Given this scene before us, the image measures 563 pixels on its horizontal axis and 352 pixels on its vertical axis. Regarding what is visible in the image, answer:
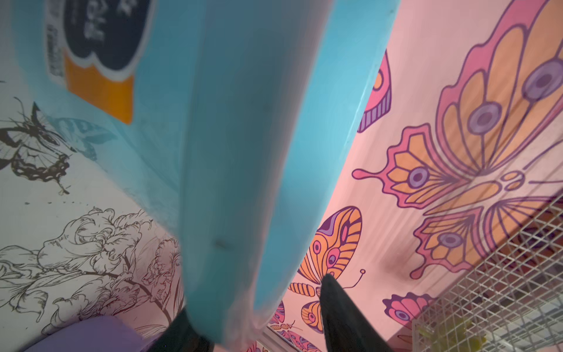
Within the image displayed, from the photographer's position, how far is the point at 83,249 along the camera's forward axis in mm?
182

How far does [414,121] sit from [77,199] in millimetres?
305

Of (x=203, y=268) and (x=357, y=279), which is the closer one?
(x=203, y=268)

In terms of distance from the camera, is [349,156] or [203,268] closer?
[203,268]

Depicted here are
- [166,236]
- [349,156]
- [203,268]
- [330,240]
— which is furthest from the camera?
[330,240]

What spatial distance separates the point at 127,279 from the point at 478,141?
0.39m

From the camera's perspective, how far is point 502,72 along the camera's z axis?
145 millimetres

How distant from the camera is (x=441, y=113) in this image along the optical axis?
174 millimetres

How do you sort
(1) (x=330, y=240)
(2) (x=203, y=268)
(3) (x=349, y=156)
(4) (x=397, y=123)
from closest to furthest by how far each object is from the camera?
(2) (x=203, y=268), (4) (x=397, y=123), (3) (x=349, y=156), (1) (x=330, y=240)

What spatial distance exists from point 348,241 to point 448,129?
18.4 cm

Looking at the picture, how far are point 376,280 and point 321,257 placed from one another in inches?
3.41

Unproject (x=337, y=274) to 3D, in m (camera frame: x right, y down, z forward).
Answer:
(0.111, 0.164, 0.340)

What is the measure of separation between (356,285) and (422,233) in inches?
5.91

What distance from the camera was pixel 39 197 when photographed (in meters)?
0.14

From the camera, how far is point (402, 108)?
185 millimetres

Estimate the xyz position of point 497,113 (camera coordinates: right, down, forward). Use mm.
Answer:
(178, -44, 156)

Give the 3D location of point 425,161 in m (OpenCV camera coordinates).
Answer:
(0.153, -0.010, 0.197)

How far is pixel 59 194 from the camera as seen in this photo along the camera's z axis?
0.502 feet

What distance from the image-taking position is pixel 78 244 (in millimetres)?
177

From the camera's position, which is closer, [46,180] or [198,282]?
[198,282]

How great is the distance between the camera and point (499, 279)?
20.3cm

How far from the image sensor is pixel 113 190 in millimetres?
187

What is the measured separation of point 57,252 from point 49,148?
0.09 metres
